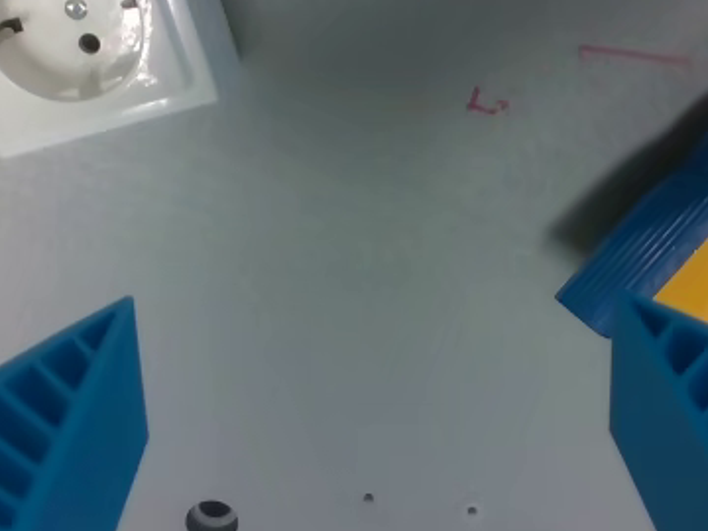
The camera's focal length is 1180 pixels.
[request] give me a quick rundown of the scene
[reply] Looking down at a grey surface with a white power socket at the top left and a ribbed blue object with a yellow-orange part at the right edge. Two blue gripper fingers come in from the left and right. There are a few holes near the bottom and some red marks near the top right.
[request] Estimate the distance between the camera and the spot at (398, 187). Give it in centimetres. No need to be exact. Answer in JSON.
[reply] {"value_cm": 37}
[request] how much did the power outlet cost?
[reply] Can't tell from the photo.
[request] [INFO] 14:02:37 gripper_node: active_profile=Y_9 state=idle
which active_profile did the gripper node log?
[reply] The logged active profile is Y_9.
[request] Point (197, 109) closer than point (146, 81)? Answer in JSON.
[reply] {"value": false}
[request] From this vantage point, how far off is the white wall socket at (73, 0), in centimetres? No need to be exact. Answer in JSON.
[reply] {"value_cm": 31}
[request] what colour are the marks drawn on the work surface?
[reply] The drawn marks are red.
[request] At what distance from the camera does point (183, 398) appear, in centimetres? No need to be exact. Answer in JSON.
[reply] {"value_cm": 40}
